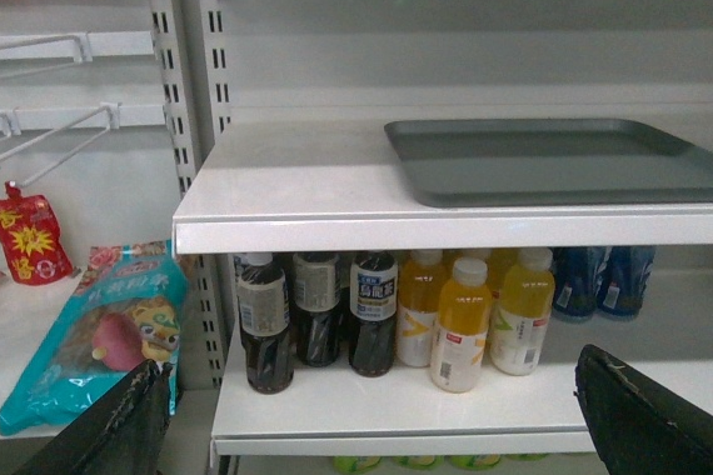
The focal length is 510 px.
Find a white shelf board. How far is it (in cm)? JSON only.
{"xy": [333, 411], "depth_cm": 65.9}
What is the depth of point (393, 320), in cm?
68.1
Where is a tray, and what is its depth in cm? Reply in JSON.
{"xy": [467, 161], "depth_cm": 59.0}
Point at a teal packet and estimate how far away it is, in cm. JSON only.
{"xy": [119, 320], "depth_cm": 66.0}
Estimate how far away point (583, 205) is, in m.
0.486
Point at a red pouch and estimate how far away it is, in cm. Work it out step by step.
Location: (25, 224)
Edges: (7, 184), (50, 283)
Apparent span = √((50 - 7)² + (283 - 184)²) = 108 px
Real span ≈ 17.3 cm
Distance from the camera = focal length · real span / apparent span = 510 · 17.3 / 108 = 81.7 cm
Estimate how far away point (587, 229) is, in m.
0.477
